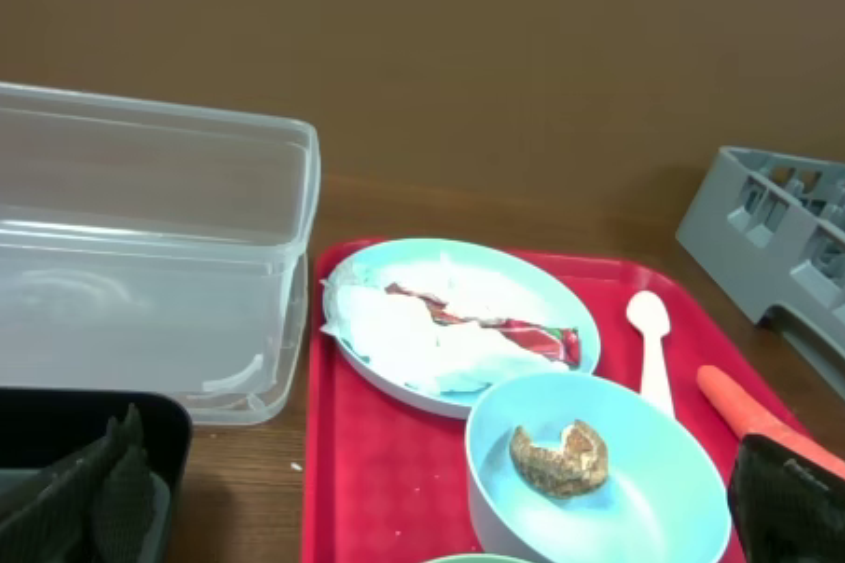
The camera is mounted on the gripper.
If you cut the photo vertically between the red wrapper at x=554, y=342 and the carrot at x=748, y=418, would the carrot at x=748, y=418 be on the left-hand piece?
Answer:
No.
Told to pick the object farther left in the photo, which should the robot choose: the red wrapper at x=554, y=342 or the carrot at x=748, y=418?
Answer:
The red wrapper.
